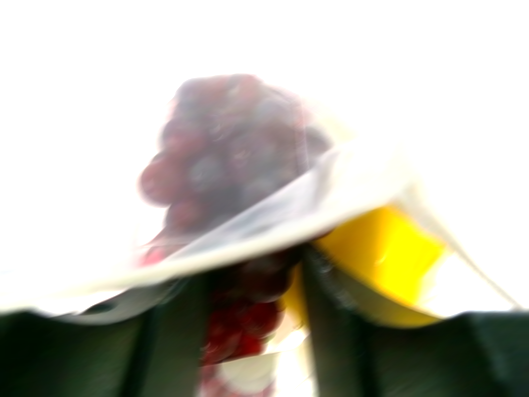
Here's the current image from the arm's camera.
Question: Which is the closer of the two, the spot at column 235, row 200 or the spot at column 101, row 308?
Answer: The spot at column 101, row 308

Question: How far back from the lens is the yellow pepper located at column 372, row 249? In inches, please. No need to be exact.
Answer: 6 in

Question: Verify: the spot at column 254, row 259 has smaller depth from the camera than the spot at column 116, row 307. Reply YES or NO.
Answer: NO

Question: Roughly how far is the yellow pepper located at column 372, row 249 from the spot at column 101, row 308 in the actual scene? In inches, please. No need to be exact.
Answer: 5 in

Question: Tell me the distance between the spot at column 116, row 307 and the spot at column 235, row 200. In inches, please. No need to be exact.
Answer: 3 in

